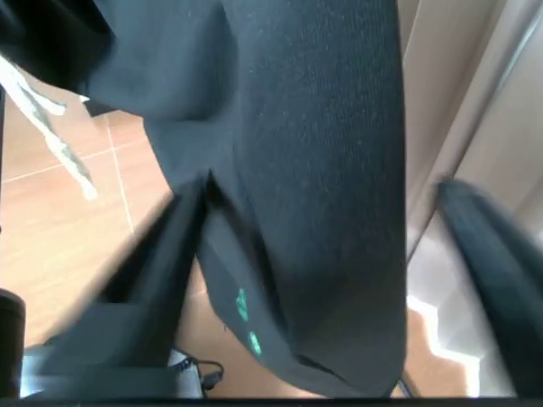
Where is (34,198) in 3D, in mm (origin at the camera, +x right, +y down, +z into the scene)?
(-911, -19, 1454)

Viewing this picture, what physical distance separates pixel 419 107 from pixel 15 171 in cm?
155.5

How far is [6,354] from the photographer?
0.372 meters

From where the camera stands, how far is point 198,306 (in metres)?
1.227

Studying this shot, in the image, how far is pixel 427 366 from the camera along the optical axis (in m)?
1.069

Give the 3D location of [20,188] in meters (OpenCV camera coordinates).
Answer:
(-0.979, -0.060, 1.480)

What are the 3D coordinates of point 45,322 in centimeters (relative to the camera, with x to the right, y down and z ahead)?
(-70.6, 37.5, 117.8)

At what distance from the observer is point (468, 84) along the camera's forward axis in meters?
0.638

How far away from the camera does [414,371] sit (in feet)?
3.483

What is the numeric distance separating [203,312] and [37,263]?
0.595 m

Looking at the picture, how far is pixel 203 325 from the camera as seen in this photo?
47.25 inches

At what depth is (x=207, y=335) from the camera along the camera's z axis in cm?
118.1

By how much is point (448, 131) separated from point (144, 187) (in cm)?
117.1

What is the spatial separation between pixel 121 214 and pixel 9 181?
19.05 inches

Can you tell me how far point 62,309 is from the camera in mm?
1207

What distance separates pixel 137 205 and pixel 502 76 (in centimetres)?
127.6

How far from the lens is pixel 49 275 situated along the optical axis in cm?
127.0
